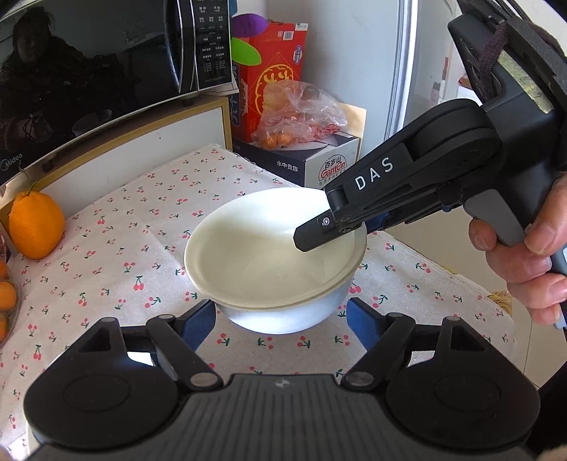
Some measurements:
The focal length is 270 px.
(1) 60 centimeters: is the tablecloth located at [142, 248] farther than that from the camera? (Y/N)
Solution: N
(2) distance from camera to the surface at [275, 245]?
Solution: about 19.0 centimeters
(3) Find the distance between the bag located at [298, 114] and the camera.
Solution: about 60.6 centimeters
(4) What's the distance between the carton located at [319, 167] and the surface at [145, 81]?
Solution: about 45.1 centimeters
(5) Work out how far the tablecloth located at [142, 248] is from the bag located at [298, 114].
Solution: about 50.5 centimeters
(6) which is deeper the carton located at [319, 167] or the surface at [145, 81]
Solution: the carton located at [319, 167]
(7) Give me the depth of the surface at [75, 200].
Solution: about 33.5 centimeters
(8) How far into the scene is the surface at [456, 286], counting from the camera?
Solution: about 23.4 centimeters
